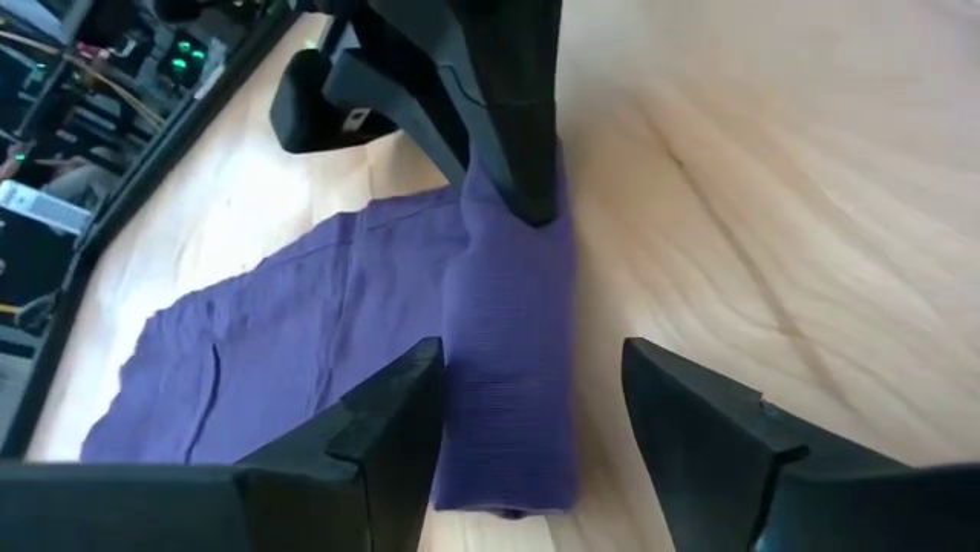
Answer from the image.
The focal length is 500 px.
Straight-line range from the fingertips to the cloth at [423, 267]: 10.0 cm.
